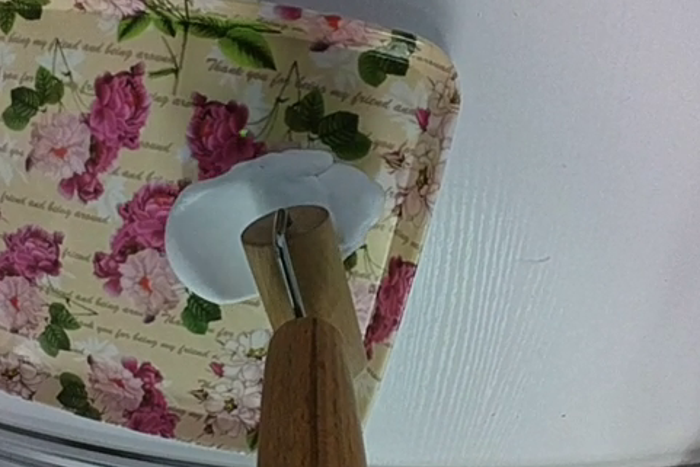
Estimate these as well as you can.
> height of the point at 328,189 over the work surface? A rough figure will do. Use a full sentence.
Measured up from the work surface, the point at 328,189 is at 4 cm.
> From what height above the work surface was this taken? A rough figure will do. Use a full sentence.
The lens's height over the work surface is 21 cm.
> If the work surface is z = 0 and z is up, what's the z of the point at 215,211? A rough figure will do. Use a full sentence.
The point at 215,211 is 3 cm above the work surface.
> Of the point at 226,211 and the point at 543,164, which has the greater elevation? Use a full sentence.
The one that's higher is the point at 226,211.
